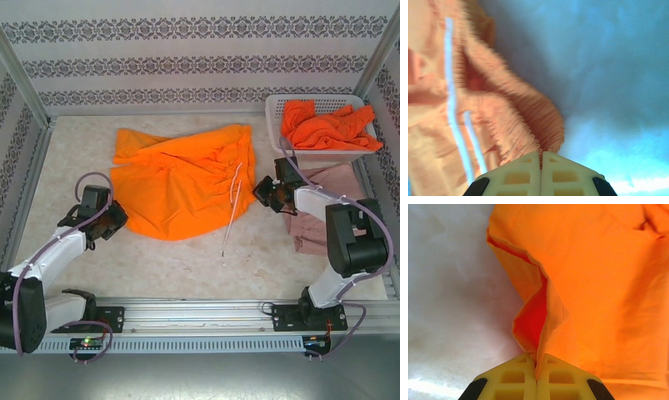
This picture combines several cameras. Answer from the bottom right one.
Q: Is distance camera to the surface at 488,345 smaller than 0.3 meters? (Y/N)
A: Y
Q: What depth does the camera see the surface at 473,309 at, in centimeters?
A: 12.7 centimeters.
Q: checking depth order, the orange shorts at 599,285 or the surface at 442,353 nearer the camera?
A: The surface at 442,353, it seems.
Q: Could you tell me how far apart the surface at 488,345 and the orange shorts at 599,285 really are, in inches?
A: It's about 5.5 inches.
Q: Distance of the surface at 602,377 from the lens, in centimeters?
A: Looks like 18.7 centimeters.
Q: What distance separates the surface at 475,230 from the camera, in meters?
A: 0.123 meters or so.
